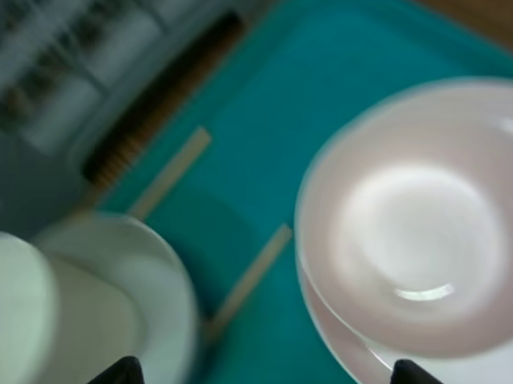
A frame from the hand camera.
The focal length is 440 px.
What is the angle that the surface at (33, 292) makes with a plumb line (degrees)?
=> 68 degrees
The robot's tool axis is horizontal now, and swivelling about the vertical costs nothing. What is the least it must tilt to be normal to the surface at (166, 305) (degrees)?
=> 80 degrees
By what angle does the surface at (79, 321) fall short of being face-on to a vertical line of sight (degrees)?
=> 89 degrees
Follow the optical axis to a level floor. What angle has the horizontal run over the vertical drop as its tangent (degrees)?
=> 21 degrees
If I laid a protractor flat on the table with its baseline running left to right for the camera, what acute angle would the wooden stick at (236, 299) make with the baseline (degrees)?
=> 53 degrees
